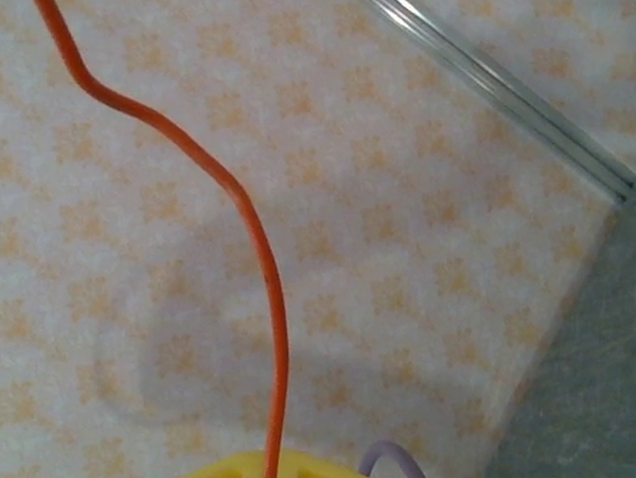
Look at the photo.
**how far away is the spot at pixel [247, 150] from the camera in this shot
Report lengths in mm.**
about 715 mm

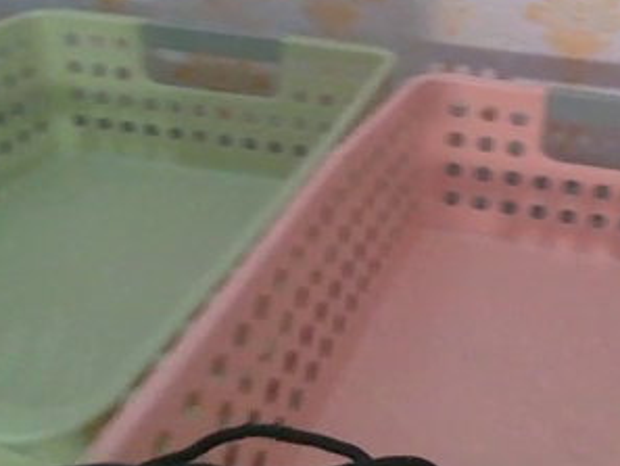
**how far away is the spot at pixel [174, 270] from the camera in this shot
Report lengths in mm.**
about 389 mm

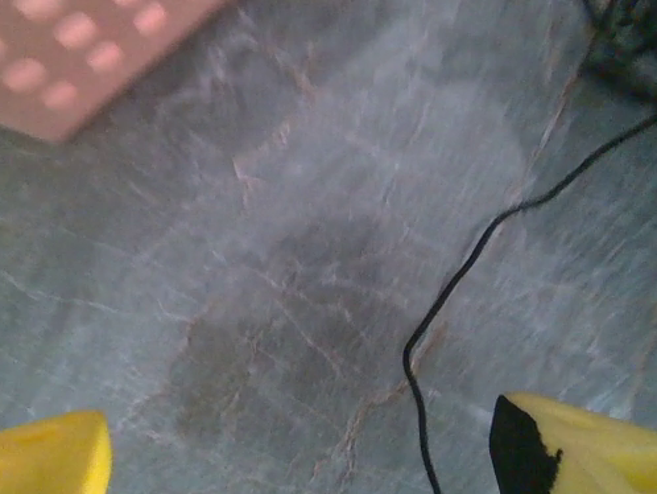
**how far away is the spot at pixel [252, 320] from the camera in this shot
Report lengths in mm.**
about 143 mm

